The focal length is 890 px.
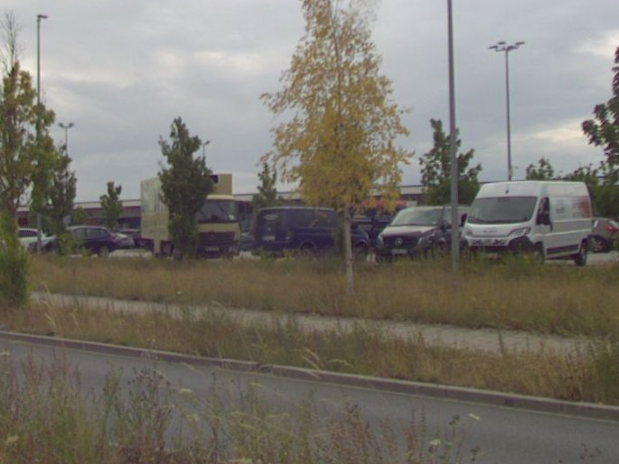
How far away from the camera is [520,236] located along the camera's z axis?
2487cm

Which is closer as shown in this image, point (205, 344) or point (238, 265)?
point (205, 344)

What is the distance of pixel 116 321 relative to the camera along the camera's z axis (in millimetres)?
15274

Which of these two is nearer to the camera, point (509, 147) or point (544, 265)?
point (544, 265)

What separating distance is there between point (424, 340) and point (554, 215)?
1534 cm

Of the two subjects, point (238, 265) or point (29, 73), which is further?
point (238, 265)

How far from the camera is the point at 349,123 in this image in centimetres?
1908

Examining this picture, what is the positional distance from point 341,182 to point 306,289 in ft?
9.14

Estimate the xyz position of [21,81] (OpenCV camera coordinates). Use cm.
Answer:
(-516, -263, 1544)

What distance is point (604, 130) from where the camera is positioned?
20302mm

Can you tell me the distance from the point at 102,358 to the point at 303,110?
348 inches

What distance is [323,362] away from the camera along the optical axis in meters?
10.4

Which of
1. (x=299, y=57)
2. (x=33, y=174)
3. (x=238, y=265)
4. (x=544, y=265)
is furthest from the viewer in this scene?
(x=238, y=265)

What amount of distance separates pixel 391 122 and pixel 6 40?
812 cm

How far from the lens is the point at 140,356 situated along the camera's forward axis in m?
11.6

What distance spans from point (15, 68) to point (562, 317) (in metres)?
10.1

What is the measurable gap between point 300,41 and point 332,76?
1.02 m

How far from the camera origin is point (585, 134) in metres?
21.0

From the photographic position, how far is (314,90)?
1887 cm

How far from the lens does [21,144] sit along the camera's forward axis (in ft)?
51.7

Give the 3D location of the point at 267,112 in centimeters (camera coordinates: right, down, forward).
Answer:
(-97, -258, 1992)

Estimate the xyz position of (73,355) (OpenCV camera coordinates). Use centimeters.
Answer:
(-316, 161, 1169)

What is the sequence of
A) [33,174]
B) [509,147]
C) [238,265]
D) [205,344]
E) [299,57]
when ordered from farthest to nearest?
[509,147]
[238,265]
[299,57]
[33,174]
[205,344]
